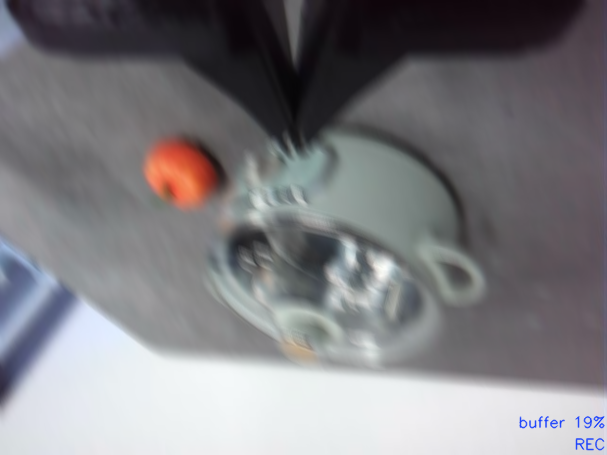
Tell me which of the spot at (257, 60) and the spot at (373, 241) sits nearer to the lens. The spot at (257, 60), it seems.
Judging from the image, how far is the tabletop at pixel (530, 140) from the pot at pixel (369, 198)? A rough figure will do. 16 centimeters or so.
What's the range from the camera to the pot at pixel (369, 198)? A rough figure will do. Close to 36 centimeters.
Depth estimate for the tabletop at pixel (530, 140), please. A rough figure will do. It's 39 centimeters away.
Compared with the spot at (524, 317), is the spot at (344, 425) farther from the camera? Yes
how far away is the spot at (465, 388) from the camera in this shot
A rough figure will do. 79 centimeters or so.
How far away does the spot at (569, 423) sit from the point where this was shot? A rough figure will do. That's 67 centimeters.
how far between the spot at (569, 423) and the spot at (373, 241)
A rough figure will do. ~57 centimeters
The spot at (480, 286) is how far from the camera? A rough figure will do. 36 centimeters from the camera.
